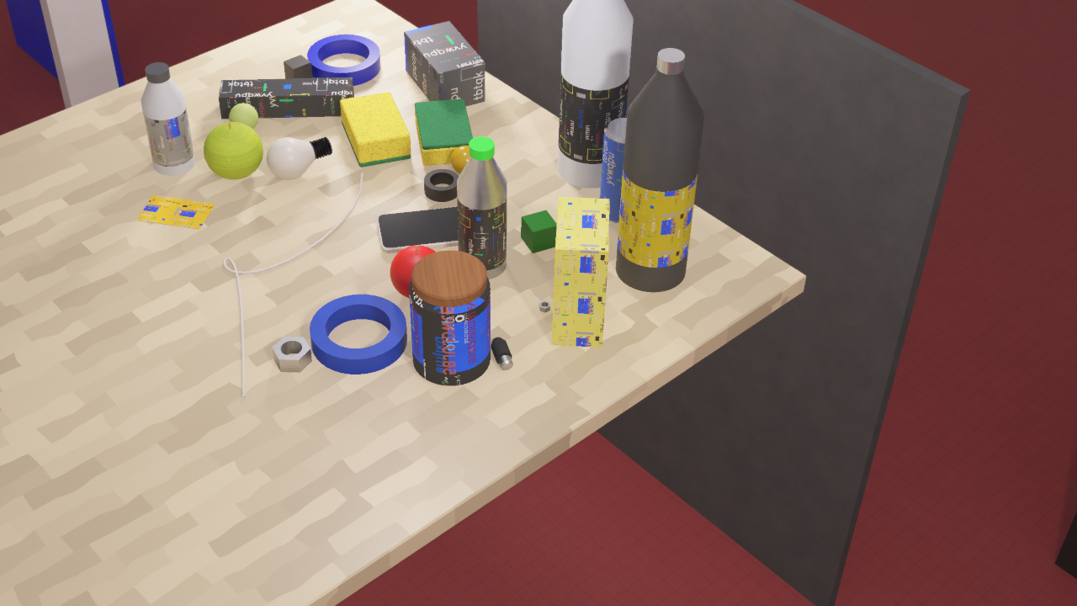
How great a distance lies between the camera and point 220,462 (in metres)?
1.527

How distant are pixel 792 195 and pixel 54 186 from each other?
1.044 m

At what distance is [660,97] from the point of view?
5.199 ft

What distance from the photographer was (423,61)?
6.635ft

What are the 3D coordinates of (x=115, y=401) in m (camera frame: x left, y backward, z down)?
(0.473, -1.591, 0.111)

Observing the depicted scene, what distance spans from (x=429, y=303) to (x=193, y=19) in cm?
270.7

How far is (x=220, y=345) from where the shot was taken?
1662 millimetres

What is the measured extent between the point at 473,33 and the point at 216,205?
7.246ft

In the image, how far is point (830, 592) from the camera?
8.158ft

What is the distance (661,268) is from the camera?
1723 mm

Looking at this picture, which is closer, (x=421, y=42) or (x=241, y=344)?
(x=241, y=344)

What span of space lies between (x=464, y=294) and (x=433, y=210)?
33.6 centimetres

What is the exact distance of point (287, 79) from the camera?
2.018 meters

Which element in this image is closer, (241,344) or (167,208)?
(241,344)

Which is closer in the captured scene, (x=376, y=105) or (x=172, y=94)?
(x=172, y=94)

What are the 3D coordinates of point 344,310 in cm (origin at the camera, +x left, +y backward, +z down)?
(23.0, -168.4, 0.8)

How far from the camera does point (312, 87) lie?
6.577 feet
